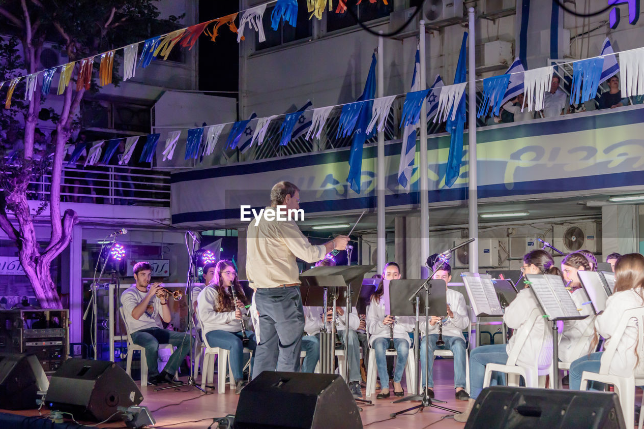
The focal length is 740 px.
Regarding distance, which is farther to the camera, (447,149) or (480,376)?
(447,149)

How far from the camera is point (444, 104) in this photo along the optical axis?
9060 millimetres

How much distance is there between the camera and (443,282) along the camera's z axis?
250 inches

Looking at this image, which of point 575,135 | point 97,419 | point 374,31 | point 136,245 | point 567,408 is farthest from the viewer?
point 136,245

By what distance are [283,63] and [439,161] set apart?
16.6 ft

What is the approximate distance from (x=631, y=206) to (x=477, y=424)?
354 inches

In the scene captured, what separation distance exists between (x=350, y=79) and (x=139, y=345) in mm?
7853

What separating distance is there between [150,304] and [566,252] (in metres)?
7.56

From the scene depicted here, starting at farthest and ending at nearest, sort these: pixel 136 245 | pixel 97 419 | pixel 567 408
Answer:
pixel 136 245 > pixel 97 419 > pixel 567 408

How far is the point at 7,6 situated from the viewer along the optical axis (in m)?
12.6

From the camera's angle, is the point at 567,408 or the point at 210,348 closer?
the point at 567,408

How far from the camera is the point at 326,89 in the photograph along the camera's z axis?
14.8 m

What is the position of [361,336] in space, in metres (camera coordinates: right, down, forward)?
(0.45, 1.36, 8.27)

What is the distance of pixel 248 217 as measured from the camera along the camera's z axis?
46.2 ft

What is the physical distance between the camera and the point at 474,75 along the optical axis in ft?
36.9

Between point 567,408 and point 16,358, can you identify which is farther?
point 16,358

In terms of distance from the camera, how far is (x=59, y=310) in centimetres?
972

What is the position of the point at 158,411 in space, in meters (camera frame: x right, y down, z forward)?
(-1.38, 1.67, 6.28)

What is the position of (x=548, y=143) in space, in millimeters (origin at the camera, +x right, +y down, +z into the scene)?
(3298, -1042, 10770)

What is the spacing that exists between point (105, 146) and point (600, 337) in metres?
11.3

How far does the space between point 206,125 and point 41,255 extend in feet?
16.2

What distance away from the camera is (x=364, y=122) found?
1212 cm

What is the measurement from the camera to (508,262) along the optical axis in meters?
13.7
